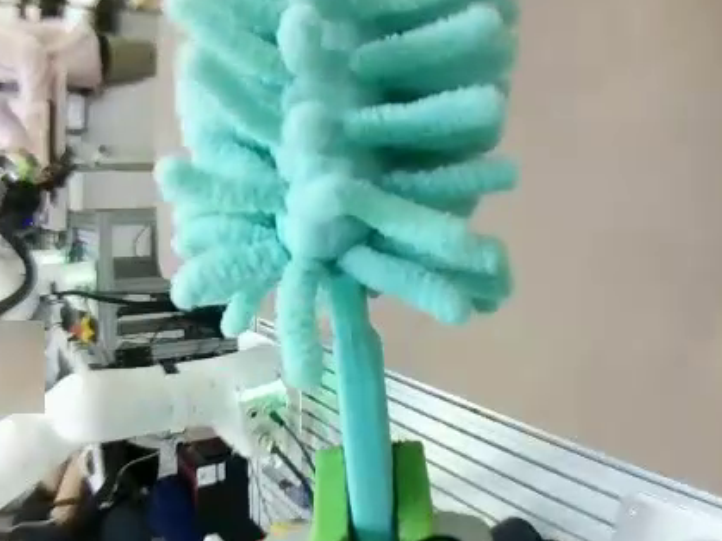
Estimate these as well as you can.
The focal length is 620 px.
Is the duster @ (x=338, y=95) more remote from the camera than the surface at (x=161, y=486)?
Answer: nope
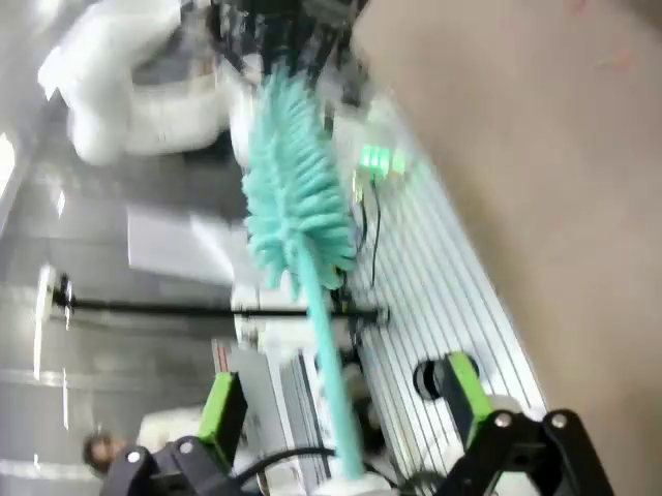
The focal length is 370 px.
Is the surface at (x=596, y=348) more remote from the camera than the surface at (x=491, y=307)?
Answer: nope
